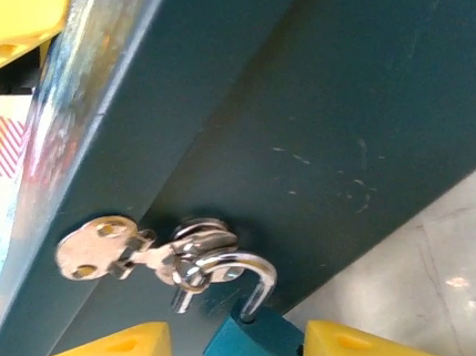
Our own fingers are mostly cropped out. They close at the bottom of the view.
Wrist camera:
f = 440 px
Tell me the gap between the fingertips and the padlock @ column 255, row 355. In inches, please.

About 0.5 in.

